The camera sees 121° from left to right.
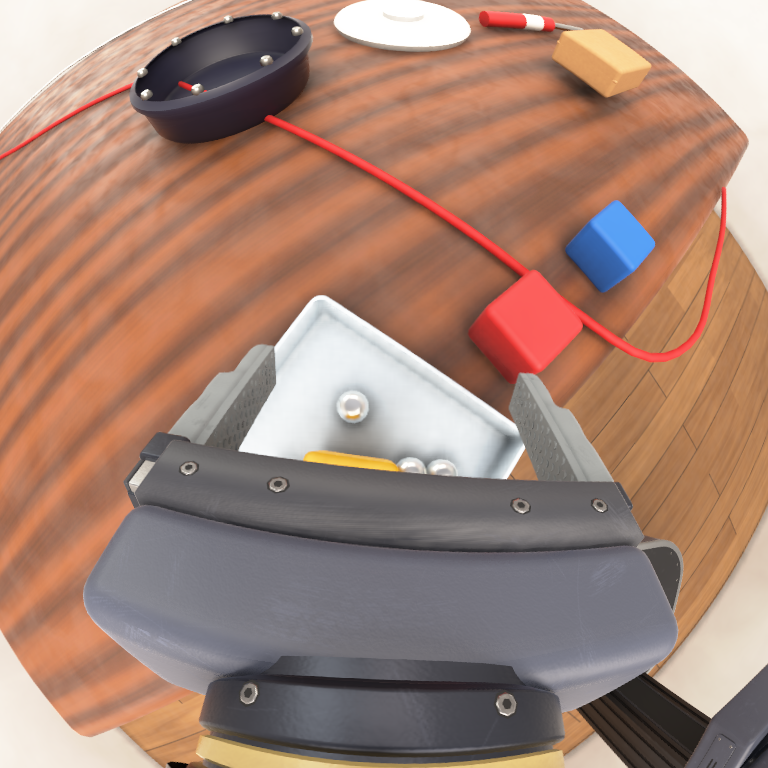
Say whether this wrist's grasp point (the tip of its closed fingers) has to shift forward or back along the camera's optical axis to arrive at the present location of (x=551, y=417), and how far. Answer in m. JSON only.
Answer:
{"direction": "back", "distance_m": 0.036}

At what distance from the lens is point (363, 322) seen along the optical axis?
0.22 metres

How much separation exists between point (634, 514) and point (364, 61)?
132.9 cm

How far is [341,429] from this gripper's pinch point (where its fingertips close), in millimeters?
83

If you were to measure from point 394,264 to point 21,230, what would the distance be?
46.3 cm

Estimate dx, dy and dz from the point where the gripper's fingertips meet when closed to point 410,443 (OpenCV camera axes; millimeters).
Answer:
(12, 41, 69)

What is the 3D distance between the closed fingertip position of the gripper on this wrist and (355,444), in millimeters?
83

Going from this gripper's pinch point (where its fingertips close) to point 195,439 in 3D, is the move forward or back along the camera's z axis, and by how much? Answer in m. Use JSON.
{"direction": "back", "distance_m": 0.067}

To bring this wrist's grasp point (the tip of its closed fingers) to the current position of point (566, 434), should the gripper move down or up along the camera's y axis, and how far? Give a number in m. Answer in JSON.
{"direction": "down", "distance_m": 0.021}

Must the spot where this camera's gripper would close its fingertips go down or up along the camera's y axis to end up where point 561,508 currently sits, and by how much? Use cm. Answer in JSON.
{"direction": "down", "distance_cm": 3.0}

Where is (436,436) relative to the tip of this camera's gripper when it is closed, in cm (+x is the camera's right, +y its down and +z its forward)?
(2.9, 3.7, 7.0)

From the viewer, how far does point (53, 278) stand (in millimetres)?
248

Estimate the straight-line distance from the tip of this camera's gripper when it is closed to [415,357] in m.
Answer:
0.05

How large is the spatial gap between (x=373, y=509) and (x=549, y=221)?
0.980 ft

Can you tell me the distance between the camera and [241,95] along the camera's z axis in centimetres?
23.1

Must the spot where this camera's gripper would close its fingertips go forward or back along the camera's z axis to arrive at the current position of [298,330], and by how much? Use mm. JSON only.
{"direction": "forward", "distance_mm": 60}

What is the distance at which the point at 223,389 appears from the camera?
12.1 cm

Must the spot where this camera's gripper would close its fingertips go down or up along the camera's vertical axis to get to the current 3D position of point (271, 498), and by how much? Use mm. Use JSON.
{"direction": "down", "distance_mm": 25}

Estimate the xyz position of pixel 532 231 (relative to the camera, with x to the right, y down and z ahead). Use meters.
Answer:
(0.123, -0.127, 0.268)

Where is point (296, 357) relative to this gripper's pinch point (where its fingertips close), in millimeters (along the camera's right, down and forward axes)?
(-64, -15, 76)
